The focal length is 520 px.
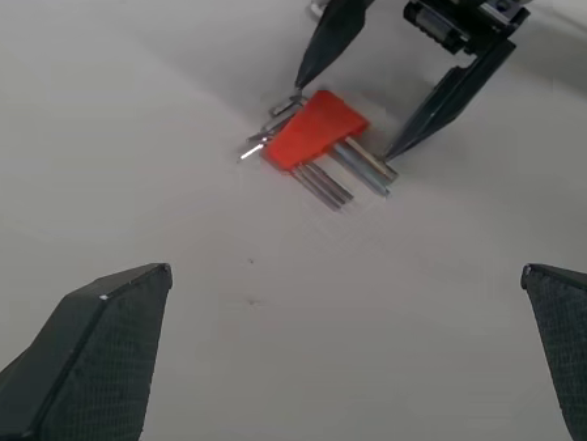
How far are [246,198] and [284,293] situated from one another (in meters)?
0.049

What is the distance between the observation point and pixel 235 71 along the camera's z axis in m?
0.262

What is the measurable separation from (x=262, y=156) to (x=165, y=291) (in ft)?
0.457

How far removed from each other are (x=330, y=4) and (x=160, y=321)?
201 mm

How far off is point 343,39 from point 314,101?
1.31 inches

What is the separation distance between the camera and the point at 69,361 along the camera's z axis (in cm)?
6.3

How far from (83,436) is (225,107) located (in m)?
0.201

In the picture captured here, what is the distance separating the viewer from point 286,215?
216 millimetres

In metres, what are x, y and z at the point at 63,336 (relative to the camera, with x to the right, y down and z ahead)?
(-0.030, 0.015, 0.068)

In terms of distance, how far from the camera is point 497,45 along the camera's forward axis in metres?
0.220

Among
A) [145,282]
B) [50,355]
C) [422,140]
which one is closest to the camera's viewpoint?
[50,355]

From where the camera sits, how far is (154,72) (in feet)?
0.847

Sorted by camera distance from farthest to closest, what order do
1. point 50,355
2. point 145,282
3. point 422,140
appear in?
point 422,140 > point 145,282 > point 50,355

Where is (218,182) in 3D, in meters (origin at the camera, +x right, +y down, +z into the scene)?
(-0.032, -0.016, 0.223)

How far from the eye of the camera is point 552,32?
1.004 ft

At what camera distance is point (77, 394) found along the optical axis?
63mm

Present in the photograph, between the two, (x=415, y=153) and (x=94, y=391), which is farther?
(x=415, y=153)

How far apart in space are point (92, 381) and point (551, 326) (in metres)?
0.077

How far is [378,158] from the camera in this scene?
0.785 feet

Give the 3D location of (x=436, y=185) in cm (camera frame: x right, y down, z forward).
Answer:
(6.4, -1.6, 23.0)

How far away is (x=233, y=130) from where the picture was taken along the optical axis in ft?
0.790

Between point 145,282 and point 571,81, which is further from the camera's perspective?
point 571,81
